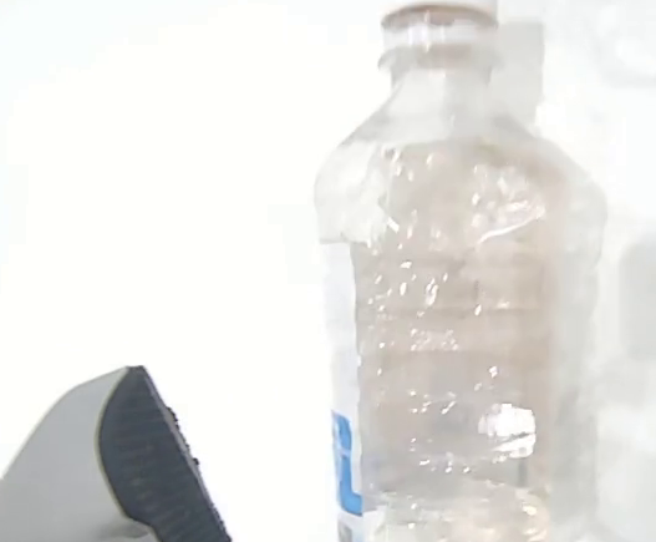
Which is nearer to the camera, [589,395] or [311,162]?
[589,395]

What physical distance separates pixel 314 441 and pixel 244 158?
0.106 meters

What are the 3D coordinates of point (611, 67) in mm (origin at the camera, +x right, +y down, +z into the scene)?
(80, -59, 169)

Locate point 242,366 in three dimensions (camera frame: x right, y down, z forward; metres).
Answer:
(-0.034, 0.038, 0.244)

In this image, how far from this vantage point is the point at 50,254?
28.6 centimetres

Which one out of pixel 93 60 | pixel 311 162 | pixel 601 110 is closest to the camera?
pixel 601 110

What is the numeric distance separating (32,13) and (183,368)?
14.8 cm

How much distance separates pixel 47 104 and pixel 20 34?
29 millimetres

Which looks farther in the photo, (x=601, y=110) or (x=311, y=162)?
(x=311, y=162)

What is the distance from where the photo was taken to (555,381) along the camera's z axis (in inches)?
7.14

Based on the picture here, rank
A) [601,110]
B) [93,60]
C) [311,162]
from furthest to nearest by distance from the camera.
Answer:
[93,60] → [311,162] → [601,110]

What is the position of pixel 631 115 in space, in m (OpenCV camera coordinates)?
(0.086, -0.046, 0.167)

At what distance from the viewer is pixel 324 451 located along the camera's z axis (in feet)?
0.753

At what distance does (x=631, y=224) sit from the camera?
168 mm

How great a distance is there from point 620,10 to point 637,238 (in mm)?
63

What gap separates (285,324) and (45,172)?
0.124 metres

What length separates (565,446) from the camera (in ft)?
0.597

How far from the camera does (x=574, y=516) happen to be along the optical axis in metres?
0.182

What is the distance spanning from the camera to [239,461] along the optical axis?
0.250 meters

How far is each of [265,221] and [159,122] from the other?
0.182 ft

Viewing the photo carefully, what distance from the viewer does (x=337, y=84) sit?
212mm

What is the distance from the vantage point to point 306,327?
0.745 ft
